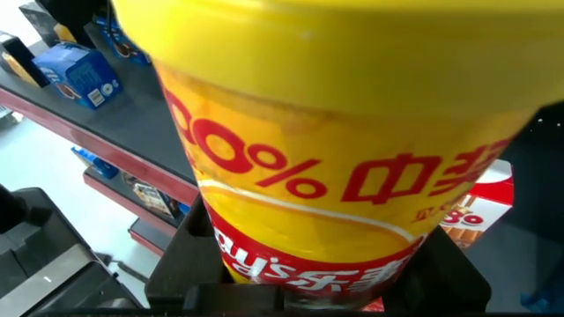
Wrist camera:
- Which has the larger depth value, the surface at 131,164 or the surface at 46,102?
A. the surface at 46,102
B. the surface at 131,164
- A
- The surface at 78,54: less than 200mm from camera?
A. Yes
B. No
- B
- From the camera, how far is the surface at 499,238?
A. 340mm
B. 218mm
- A
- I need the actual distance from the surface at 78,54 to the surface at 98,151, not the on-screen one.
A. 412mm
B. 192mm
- B
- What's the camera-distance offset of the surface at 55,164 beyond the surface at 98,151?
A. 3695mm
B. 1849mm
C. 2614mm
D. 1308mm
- D
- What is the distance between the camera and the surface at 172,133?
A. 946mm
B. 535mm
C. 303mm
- B
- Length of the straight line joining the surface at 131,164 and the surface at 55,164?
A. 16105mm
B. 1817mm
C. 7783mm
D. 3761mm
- B
